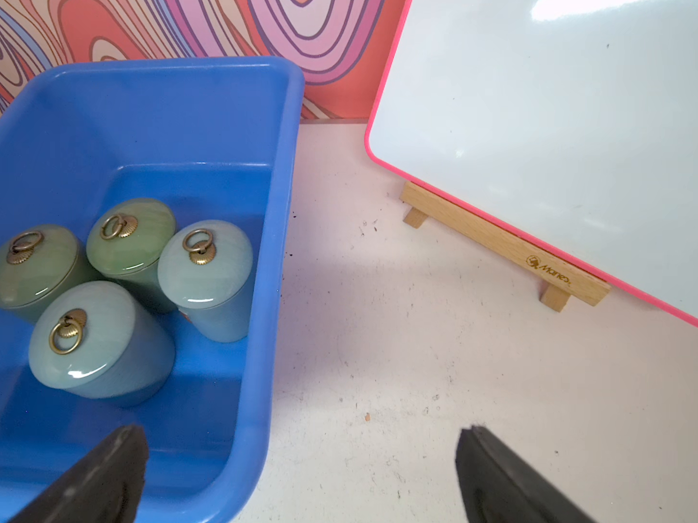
From the viewpoint of someone looking out from the camera, is the tea canister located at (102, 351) on their left or right?
=> left
Suppose the picture is shown in a mirror. Does the wooden stand located at (568, 280) then appear on the right?
=> no
Swinging the camera left or right would put the tea canister closer to the centre of view. Which is it?
=> left
